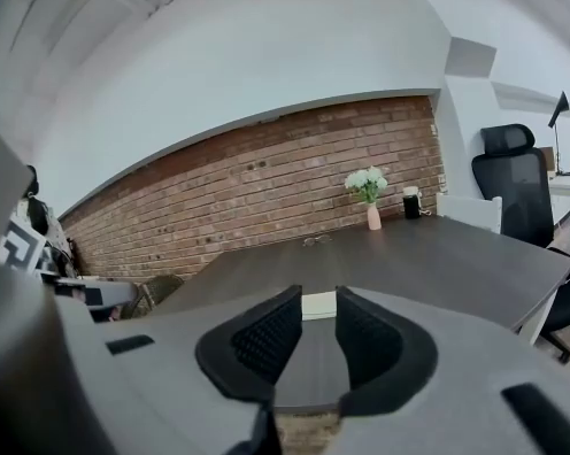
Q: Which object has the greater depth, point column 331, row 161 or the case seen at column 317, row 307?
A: point column 331, row 161
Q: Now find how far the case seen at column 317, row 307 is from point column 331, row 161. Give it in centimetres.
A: 72.7 centimetres
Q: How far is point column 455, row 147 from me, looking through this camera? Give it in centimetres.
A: 57.4 centimetres
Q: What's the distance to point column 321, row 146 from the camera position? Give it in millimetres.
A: 829 millimetres
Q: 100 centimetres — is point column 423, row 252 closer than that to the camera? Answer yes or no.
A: yes
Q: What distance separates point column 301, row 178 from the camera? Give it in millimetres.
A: 889 millimetres
